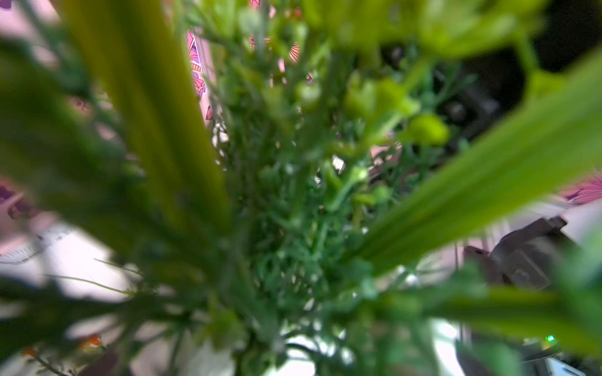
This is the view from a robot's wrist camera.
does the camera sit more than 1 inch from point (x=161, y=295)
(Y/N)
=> Y
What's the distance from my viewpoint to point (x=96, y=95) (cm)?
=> ~4.4 centimetres
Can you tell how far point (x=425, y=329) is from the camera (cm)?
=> ~6.7 centimetres
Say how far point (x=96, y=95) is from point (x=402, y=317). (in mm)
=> ~100 millimetres
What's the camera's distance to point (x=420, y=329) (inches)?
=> ~2.6 inches
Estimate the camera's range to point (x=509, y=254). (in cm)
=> ~24.8 centimetres
